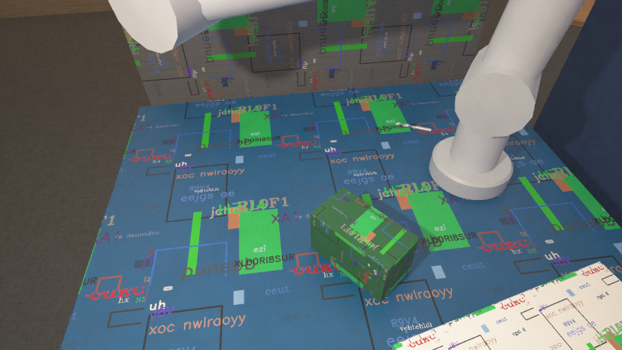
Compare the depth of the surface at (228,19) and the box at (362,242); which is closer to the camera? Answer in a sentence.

The box at (362,242) is closest.

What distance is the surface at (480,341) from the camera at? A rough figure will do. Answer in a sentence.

The camera is 24 cm from the surface at (480,341).

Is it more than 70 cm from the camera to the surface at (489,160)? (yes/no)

No.

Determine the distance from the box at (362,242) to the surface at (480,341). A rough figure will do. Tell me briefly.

Best guess: 21 cm.

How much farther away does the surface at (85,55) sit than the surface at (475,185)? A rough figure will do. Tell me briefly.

By about 174 cm.

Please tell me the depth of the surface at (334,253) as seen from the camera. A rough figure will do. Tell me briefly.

Around 48 cm.

